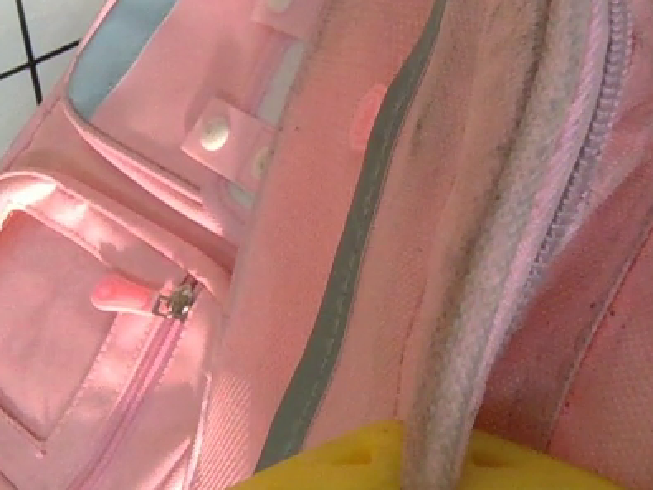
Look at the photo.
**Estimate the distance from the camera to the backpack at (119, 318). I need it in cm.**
29.4

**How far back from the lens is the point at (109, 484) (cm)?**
27.9

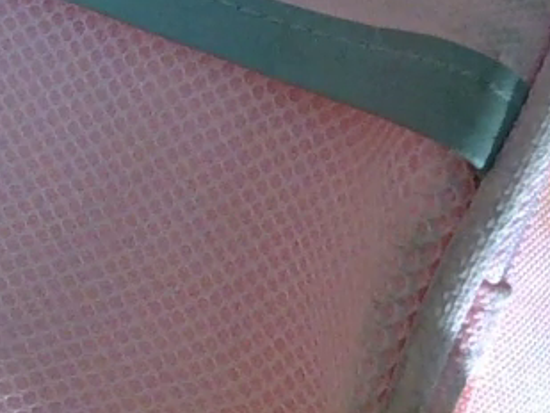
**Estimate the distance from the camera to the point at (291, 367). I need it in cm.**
9.8

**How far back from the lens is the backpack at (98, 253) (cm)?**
10.4

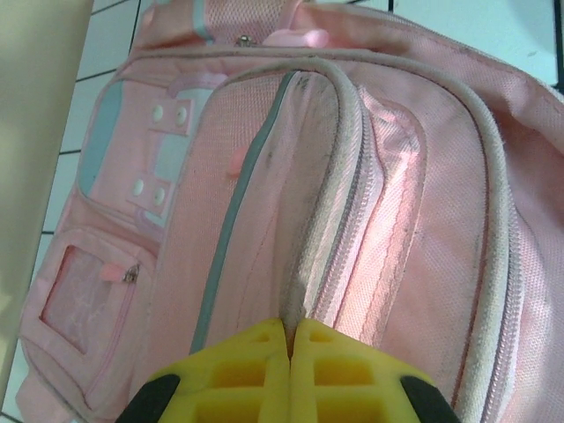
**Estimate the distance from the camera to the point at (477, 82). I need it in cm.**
16.8

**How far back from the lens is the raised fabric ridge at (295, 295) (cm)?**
10.1

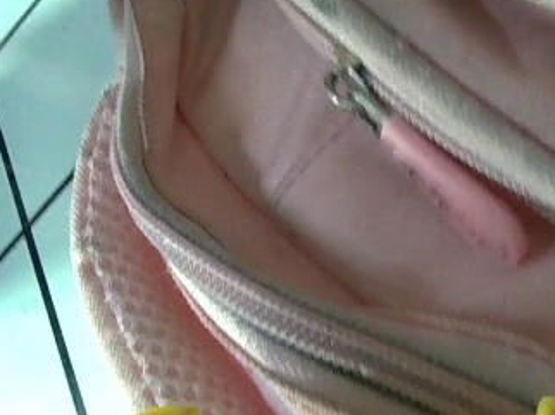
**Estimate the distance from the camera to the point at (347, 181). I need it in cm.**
13.4

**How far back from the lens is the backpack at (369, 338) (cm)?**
10.6

